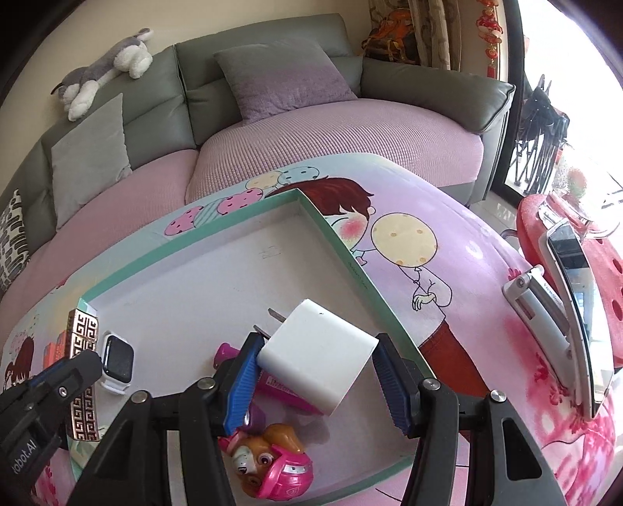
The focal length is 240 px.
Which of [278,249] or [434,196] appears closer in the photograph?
[278,249]

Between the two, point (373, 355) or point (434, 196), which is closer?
point (373, 355)

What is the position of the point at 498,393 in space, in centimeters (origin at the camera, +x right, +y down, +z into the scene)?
(6.8, 4.4, 6.1)

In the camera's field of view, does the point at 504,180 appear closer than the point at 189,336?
No

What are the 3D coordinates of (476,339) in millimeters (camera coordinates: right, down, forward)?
(110, 44, 133)

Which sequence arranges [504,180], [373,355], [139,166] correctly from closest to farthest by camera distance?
[373,355] < [139,166] < [504,180]

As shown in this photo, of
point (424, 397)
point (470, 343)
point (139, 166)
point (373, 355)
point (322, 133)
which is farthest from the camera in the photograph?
point (139, 166)

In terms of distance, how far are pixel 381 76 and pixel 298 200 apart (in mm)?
911

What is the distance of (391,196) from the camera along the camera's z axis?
24.0 centimetres

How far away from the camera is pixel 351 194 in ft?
0.818

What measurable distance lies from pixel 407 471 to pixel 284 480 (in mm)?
70

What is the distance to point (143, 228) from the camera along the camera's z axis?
30.6 cm

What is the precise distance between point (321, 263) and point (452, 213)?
0.152 meters

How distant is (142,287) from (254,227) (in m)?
0.141

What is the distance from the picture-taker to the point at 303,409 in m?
0.125

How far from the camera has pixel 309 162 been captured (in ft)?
1.091

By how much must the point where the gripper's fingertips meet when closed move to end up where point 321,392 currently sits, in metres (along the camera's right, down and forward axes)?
(0.001, 0.011, -0.040)

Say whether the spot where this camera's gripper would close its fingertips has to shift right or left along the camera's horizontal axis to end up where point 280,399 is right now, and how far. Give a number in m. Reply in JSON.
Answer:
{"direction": "left", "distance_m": 0.022}

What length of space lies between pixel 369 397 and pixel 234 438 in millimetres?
80

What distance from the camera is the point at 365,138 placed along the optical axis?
422mm

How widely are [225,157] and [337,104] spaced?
1.415ft

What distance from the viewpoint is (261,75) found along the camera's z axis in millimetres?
556

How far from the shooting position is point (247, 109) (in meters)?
0.588

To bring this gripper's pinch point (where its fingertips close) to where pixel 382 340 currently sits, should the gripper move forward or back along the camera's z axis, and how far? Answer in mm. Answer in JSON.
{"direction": "back", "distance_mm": 23}

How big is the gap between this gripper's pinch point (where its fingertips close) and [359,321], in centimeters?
4.1

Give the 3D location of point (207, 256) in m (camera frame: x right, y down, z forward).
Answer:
(-0.108, -0.019, 0.222)

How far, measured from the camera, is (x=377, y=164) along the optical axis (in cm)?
31.0
